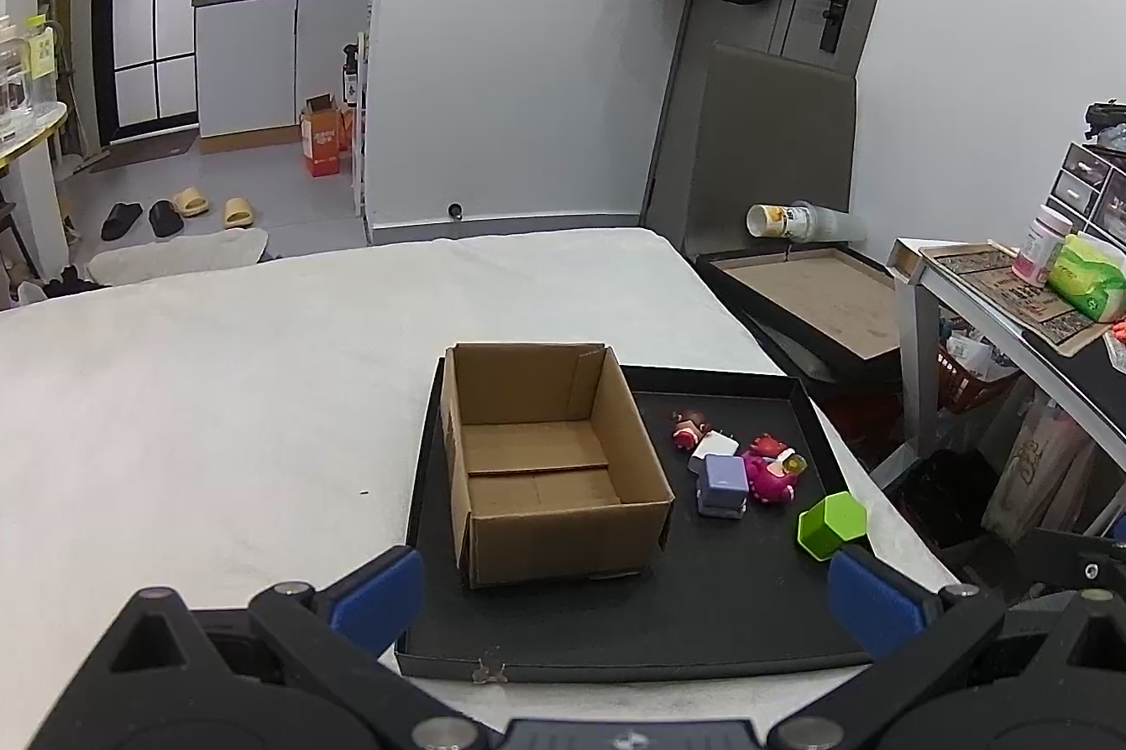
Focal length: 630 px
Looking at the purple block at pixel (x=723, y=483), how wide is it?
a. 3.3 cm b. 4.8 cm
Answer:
b
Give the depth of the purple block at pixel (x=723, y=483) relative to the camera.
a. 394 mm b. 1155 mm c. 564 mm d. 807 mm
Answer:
c
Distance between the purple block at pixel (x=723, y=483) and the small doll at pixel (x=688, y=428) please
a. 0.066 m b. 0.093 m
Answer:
b
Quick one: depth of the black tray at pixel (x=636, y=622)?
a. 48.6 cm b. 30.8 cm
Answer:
a
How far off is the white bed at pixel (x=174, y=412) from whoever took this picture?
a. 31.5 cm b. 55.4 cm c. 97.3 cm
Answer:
b
